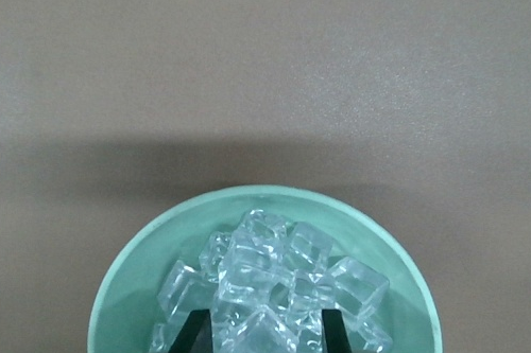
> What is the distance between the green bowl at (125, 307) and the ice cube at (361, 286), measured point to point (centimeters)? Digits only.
10.3
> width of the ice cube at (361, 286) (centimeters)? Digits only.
2.3
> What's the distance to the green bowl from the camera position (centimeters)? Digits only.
17.5
